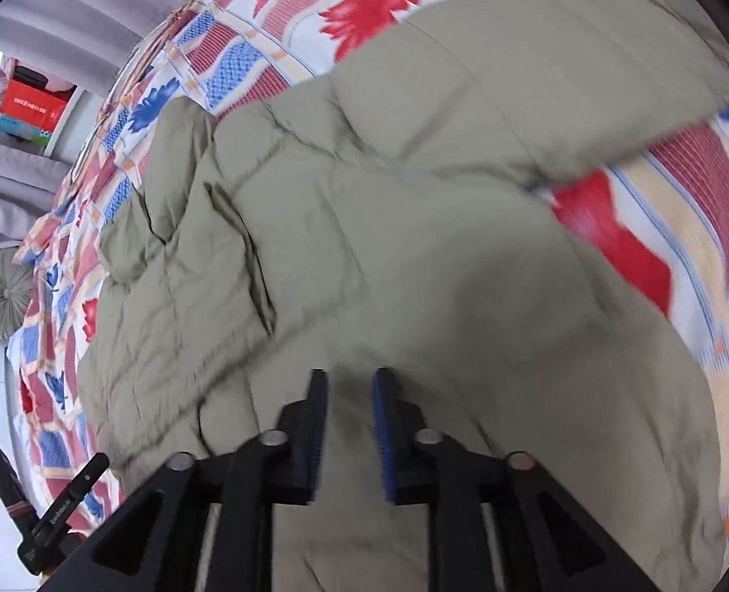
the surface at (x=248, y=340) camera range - 17.1 cm
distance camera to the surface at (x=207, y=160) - 22.0 cm
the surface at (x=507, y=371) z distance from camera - 10.7 cm
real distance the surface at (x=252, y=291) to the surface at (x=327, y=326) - 6.5 cm
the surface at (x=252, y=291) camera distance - 18.2 cm
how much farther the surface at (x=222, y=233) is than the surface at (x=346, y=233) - 5.1 cm
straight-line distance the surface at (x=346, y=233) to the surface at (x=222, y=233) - 10.7 cm
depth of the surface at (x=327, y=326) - 14.8 cm
